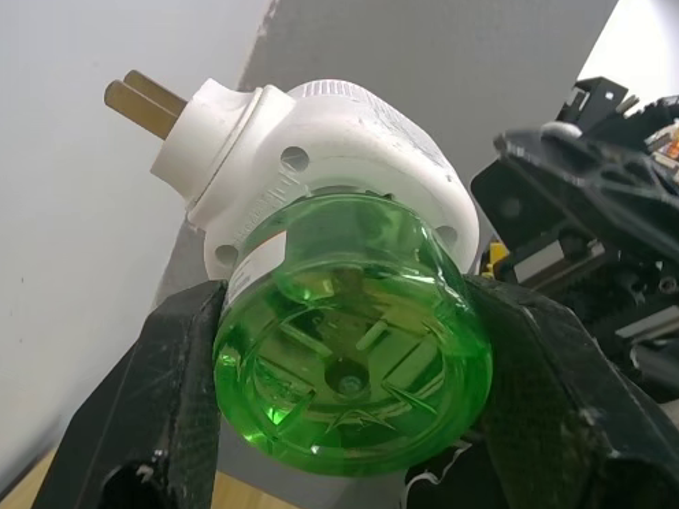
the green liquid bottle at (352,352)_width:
4 cm
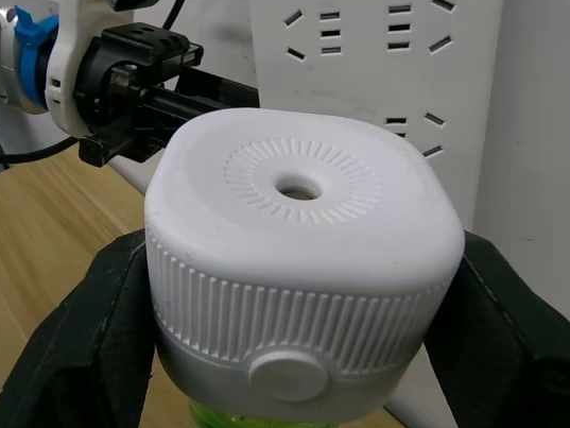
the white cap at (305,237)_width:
5 cm
